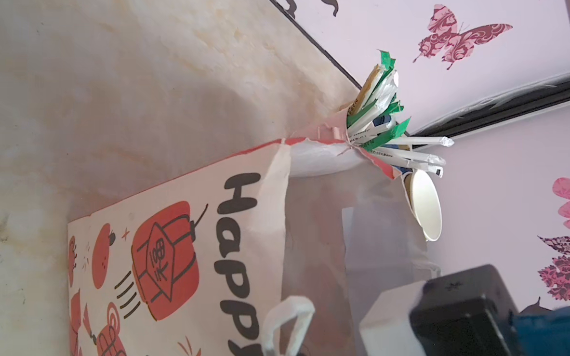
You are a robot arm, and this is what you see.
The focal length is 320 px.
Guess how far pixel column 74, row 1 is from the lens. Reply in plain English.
It's 0.333 meters away.

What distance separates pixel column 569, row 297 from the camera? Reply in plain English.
Approximately 0.674 meters.

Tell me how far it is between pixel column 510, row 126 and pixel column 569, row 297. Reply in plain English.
They're about 0.405 meters apart.

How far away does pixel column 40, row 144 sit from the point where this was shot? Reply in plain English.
Estimated at 0.282 meters.

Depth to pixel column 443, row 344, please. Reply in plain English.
About 0.098 meters from the camera.

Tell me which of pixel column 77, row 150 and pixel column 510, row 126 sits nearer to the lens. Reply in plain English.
Pixel column 77, row 150, it seems.

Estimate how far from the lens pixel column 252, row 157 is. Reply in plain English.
Depth: 0.129 meters.

